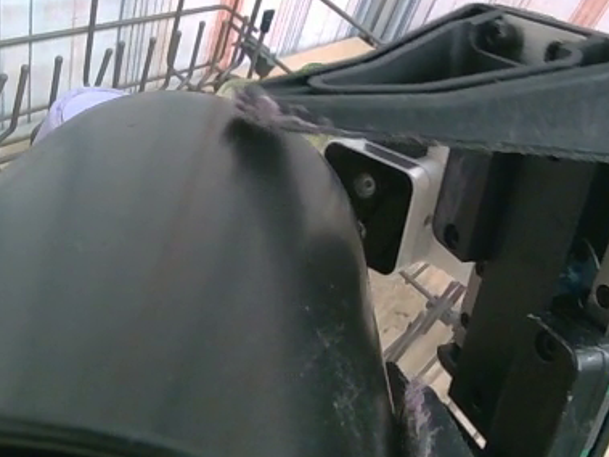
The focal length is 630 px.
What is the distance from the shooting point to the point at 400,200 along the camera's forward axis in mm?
210

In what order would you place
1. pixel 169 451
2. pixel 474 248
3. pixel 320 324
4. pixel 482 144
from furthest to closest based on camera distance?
pixel 474 248 → pixel 482 144 → pixel 320 324 → pixel 169 451

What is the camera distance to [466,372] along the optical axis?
0.612 ft

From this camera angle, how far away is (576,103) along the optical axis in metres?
0.109

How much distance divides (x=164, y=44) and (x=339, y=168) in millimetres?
460

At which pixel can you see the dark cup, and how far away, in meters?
(132,301), 0.070 meters

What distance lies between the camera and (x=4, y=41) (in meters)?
0.506

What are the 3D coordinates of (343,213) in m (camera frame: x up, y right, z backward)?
(0.003, 0.007, -0.118)

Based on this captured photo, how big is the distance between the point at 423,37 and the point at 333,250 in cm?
6.7

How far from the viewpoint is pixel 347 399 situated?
7.5 centimetres

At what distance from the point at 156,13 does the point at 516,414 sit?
54.9 cm

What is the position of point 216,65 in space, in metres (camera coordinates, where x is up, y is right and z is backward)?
(0.179, -0.096, -0.693)

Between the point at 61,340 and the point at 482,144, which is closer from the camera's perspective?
the point at 61,340

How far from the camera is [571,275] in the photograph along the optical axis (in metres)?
0.156

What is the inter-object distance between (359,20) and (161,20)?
1.258 feet

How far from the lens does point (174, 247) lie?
81 millimetres

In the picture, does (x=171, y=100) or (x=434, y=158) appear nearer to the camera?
(x=171, y=100)

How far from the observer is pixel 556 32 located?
0.131m
